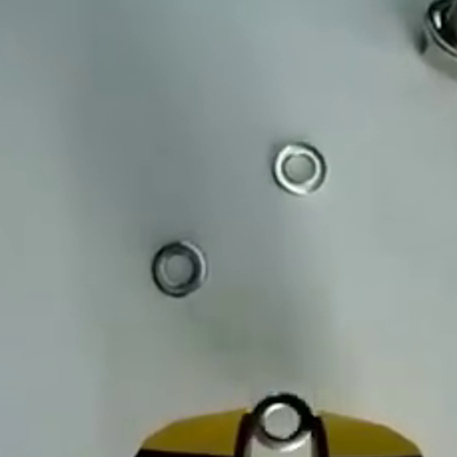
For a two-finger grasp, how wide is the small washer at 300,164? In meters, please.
0.019 m.

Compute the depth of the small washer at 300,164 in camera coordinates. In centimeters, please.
14.6 cm.

